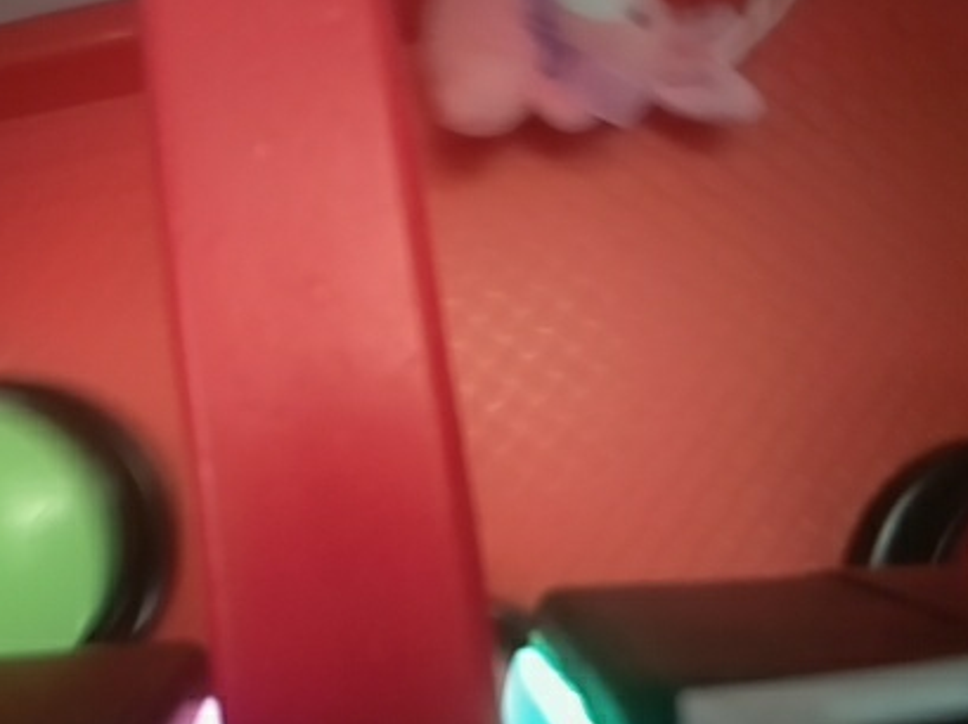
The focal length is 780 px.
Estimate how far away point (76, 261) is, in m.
0.21
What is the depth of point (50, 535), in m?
0.18
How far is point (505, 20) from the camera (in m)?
0.18
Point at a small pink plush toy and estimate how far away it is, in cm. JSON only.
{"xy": [545, 22], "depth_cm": 18.2}
